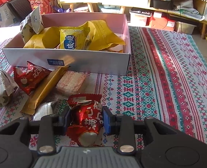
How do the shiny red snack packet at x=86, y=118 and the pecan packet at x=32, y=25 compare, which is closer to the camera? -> shiny red snack packet
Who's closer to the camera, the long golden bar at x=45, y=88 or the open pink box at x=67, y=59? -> long golden bar
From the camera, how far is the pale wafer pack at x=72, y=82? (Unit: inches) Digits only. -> 7.3
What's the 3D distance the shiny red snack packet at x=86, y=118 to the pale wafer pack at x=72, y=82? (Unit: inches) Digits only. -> 3.2
